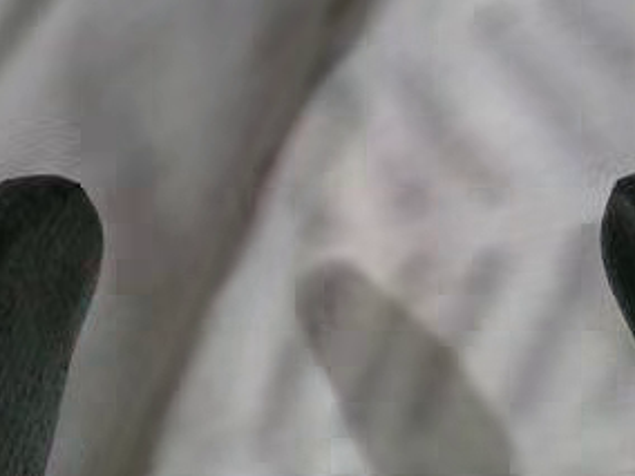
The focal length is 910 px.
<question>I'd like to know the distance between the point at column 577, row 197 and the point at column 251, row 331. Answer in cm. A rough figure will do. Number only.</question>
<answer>6</answer>
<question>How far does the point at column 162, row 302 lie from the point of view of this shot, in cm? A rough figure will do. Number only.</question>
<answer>15</answer>
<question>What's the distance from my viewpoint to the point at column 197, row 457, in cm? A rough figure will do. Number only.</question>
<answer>18</answer>
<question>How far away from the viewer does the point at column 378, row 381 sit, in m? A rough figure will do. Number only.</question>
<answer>0.15</answer>
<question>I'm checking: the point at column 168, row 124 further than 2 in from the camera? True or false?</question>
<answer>true</answer>
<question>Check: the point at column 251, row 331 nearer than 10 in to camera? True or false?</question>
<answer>true</answer>
